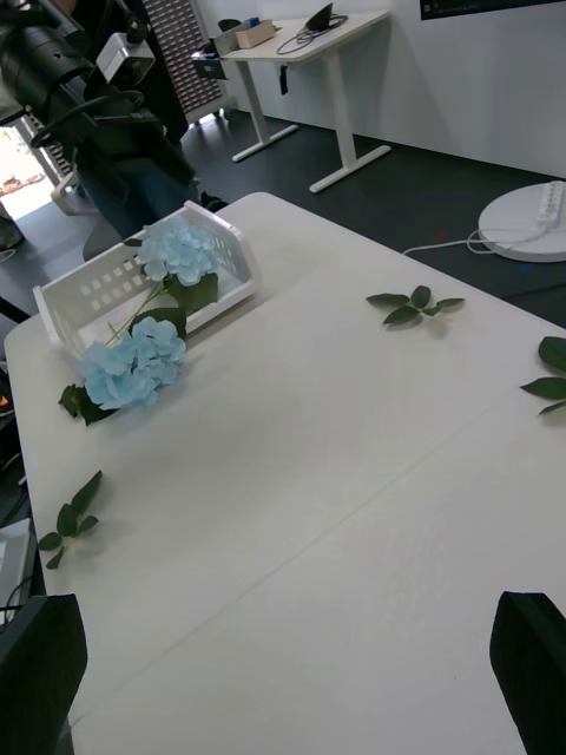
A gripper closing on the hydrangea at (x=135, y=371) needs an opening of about 0.12 meters.
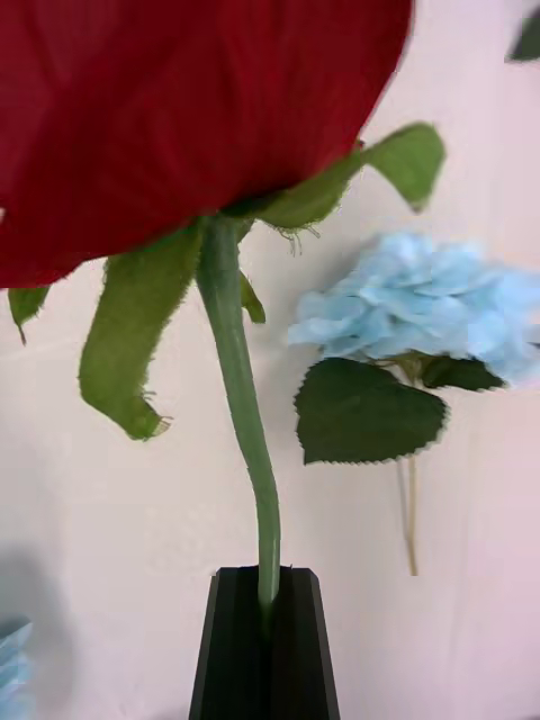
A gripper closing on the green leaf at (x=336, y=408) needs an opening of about 0.09 meters.
